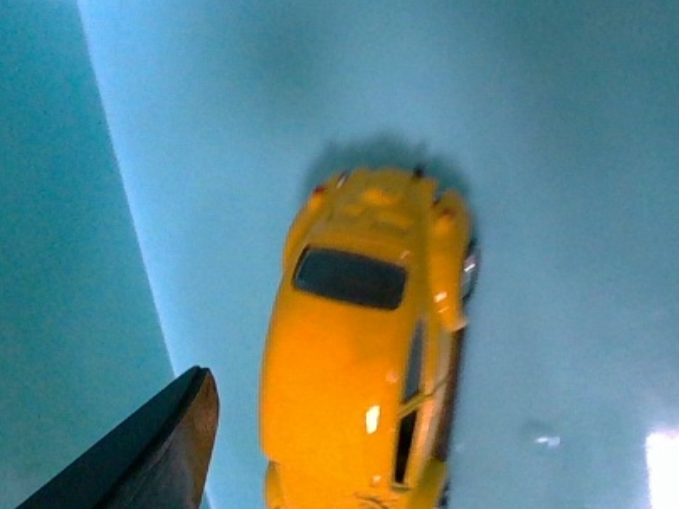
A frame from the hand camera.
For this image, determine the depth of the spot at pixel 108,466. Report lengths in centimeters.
8 cm

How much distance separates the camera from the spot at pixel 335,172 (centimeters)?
17 cm

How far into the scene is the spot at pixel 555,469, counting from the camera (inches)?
7 in

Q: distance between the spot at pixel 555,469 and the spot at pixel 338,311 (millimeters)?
77 mm

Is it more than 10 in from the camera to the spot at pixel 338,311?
no

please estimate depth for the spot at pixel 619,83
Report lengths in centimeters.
14 cm

